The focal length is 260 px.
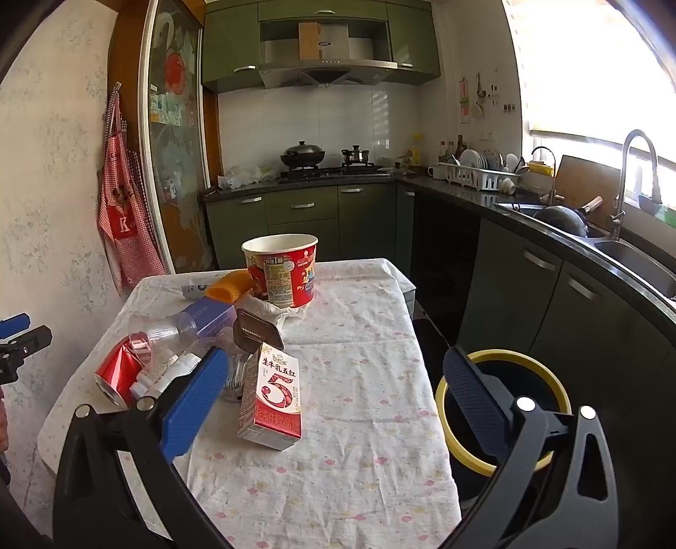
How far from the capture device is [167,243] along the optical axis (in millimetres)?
1036

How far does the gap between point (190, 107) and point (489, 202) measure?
175.3 cm

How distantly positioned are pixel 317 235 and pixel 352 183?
1.347 ft

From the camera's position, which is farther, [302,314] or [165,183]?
[165,183]

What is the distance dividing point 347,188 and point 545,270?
1268 mm

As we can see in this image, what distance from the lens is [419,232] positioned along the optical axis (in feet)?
4.544

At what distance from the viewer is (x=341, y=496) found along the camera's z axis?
0.172 meters

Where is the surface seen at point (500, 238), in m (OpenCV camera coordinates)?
(0.557, -0.131, 0.739)

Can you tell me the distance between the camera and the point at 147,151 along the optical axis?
2.571 ft

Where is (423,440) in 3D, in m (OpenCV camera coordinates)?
(0.090, 0.166, 0.215)

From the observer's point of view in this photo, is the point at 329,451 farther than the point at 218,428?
No

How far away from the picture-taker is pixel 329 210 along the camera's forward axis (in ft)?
5.334

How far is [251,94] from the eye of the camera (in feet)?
5.309

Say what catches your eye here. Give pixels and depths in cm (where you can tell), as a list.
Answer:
- yellow-rimmed bin [533,382]: 31.7 cm
- sink counter [592,254]
- blue box [209,315]: 34.6 cm
- milk carton [273,399]: 22.4 cm
- red instant-noodle cup [281,270]: 39.0 cm

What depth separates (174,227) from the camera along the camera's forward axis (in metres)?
1.114

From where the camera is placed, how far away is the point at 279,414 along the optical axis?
21.3 cm

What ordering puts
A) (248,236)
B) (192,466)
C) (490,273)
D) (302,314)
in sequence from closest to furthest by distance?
(192,466)
(302,314)
(490,273)
(248,236)

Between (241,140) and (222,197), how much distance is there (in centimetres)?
66.0
